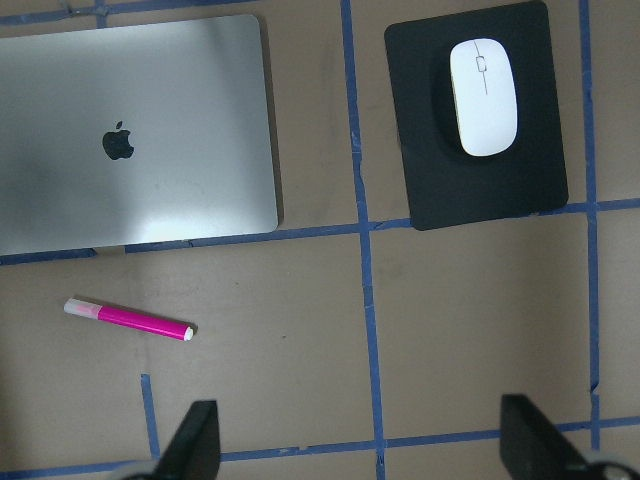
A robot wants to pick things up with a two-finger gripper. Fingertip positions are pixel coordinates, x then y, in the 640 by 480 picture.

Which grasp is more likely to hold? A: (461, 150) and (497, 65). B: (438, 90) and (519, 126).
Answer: B

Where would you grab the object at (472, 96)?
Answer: [[439, 106], [518, 92]]

